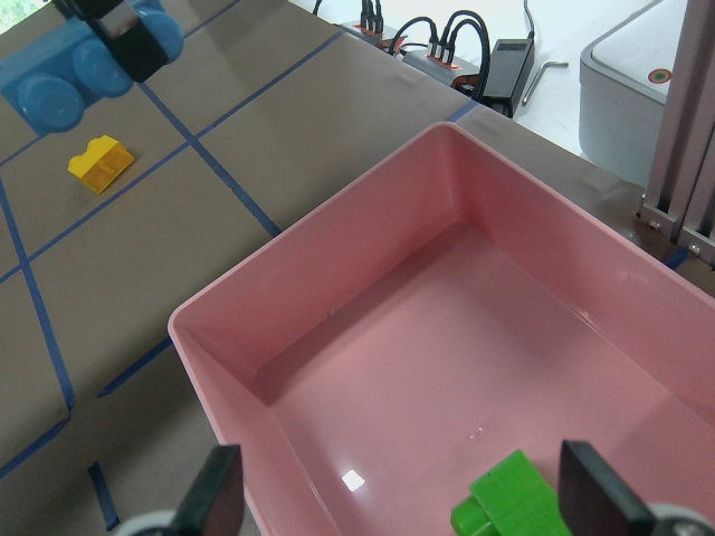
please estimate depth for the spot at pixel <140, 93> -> 0.733 metres
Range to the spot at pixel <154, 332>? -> 0.484 metres
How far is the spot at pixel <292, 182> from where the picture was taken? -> 0.539 metres
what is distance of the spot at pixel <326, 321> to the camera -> 0.428 metres
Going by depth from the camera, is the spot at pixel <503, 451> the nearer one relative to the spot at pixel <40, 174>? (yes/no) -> yes
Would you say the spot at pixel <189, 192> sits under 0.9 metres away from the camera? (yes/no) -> yes
